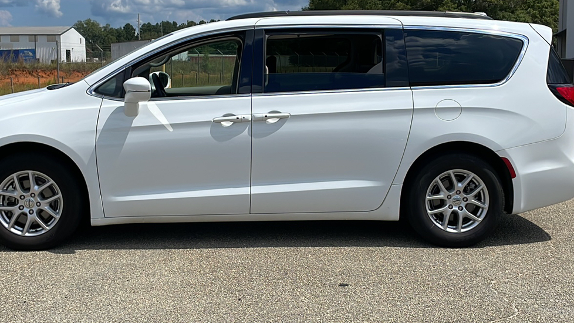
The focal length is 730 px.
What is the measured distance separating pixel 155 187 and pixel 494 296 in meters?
2.54

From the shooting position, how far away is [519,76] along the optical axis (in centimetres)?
573

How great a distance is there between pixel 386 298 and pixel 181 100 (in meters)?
2.18

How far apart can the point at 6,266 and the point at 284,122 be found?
7.41 ft

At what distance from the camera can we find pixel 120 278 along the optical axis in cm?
491

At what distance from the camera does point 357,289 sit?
471 centimetres

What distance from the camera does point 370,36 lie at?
5681 mm

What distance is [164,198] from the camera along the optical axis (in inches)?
216

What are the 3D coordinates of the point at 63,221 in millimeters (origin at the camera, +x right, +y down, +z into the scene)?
(-1686, 453, 5470)

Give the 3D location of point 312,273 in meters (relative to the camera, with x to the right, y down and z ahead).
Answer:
(0.18, 0.77, 5.06)

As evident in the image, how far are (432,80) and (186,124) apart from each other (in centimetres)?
192

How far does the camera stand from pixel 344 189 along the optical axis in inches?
220

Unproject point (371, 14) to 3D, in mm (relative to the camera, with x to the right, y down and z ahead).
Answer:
(669, -1164, 5805)

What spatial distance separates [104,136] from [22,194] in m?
0.77

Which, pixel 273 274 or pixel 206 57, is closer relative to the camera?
pixel 273 274

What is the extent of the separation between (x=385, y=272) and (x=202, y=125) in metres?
1.72

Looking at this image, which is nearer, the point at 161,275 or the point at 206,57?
the point at 161,275

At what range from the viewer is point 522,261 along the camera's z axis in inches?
212

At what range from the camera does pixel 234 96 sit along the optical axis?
5.55 metres

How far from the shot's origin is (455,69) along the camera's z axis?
225 inches
